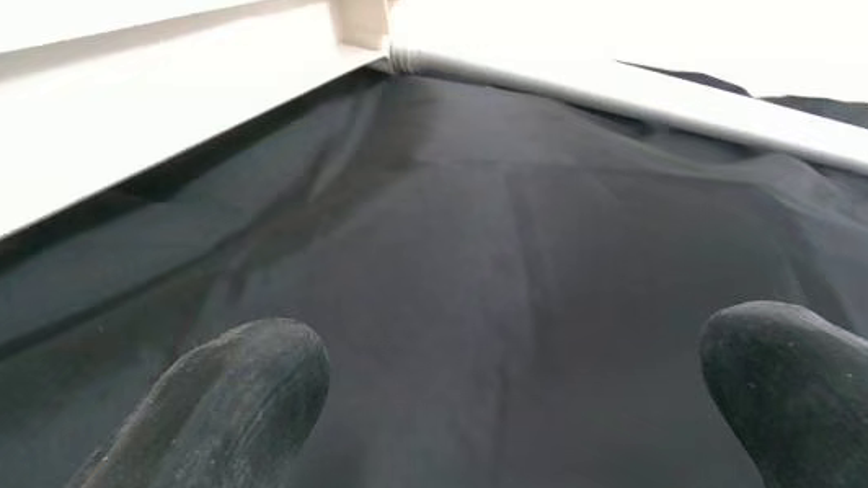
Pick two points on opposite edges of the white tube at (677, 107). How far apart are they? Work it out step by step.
Physical size ≈ 2.7 cm
Edge pixels: (674, 124), (684, 81)
Size in the image = sqrt((684 - 674)^2 + (124 - 81)^2) = 44 px
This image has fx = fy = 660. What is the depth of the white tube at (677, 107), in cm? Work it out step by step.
Depth = focal length * physical size / size in the image = 660 * 2.7 / 44 = 40.5 cm
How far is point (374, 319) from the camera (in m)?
0.218
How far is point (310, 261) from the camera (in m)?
0.245
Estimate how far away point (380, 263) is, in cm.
24.8
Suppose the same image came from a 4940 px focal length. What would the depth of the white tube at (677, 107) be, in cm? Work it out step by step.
Depth = focal length * physical size / size in the image = 4940 * 2.7 / 44 = 303.1 cm
